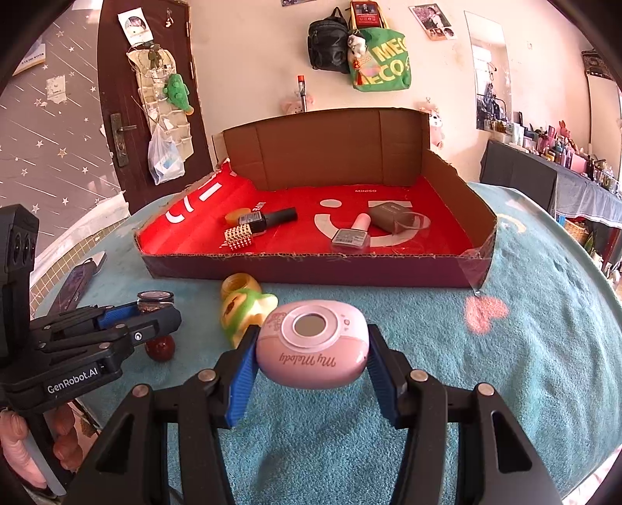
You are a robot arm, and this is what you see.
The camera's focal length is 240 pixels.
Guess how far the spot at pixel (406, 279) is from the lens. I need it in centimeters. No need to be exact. 18
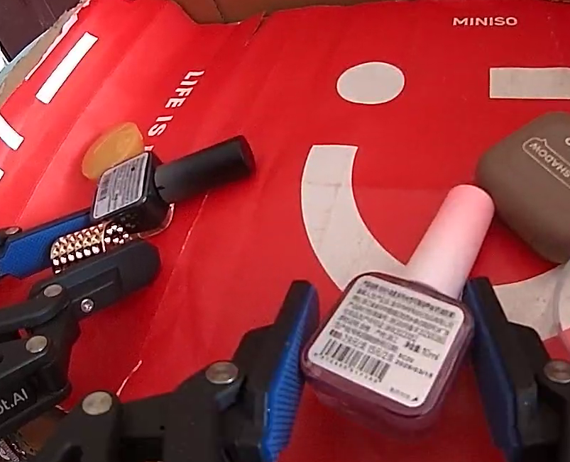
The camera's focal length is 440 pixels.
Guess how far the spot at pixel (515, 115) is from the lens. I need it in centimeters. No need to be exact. 15
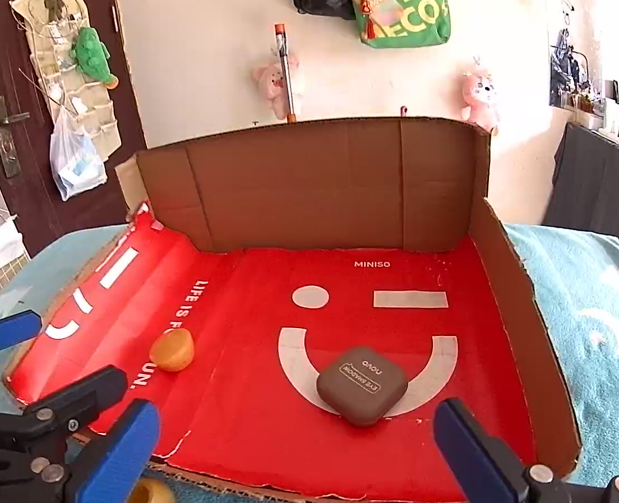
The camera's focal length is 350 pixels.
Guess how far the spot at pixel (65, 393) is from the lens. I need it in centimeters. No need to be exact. 10
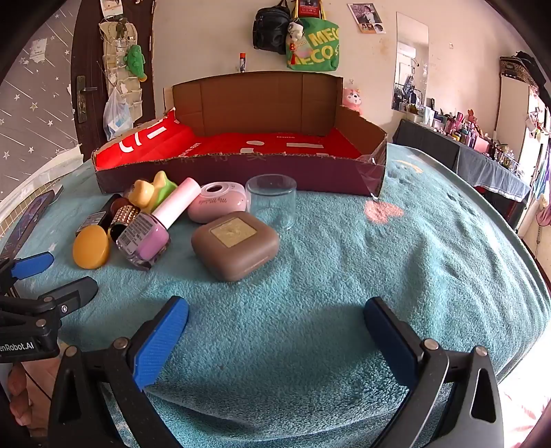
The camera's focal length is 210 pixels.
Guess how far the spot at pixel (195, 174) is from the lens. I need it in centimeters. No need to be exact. 20
